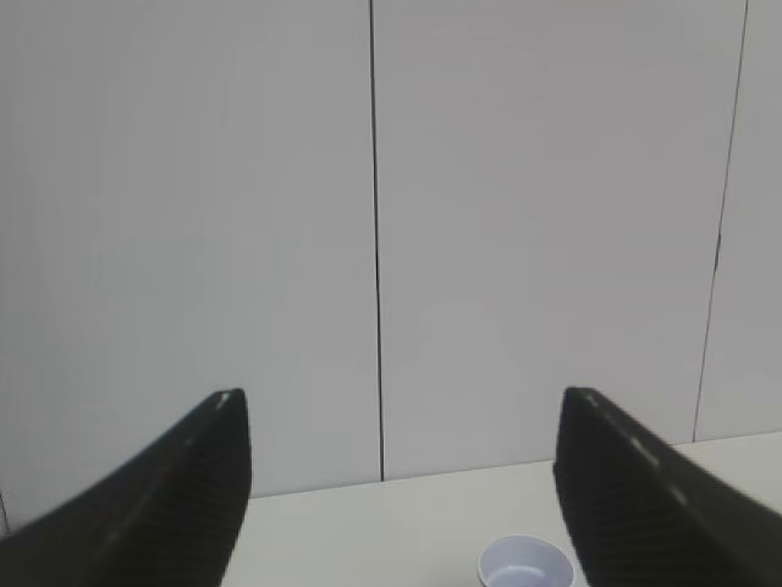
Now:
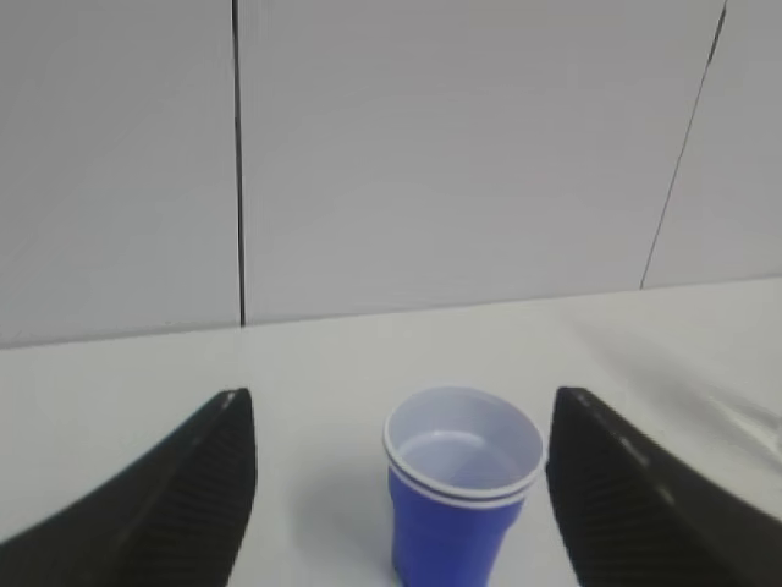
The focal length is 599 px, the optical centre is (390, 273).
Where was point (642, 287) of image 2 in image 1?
[694, 440]
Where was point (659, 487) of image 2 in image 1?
on the gripper
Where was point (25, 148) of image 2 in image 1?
[256, 376]
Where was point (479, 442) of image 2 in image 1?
[540, 574]
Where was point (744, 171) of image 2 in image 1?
[767, 346]
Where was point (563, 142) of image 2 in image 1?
[606, 338]
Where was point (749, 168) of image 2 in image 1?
[770, 343]
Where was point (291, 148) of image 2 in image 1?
[411, 360]
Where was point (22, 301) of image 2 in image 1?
hidden
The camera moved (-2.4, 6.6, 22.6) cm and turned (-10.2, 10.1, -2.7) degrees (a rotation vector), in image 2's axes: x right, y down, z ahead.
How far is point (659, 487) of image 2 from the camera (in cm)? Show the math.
Match in image 1: it moves with the camera, so can't triangulate
Depth by eye ≈ 8.1 cm
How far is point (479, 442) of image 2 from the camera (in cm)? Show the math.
Match in image 1: (540, 574)
Lens distortion: small
Corrected for the turn = (540, 574) rotated by (10.2, -10.1, 2.7) degrees = (414, 448)
Parallax in x = 414 - 479 = -65 px
Pixels from centre = 414 - 390 = 24 px
Depth = (focal length * move right - pixels from centre * move ahead) / parallax = (599 * (-2.4) - 24 * 22.6) / (-65) = (-1437.6 - 542.4) / (-65) = -1980 / (-65) = 30.5 cm
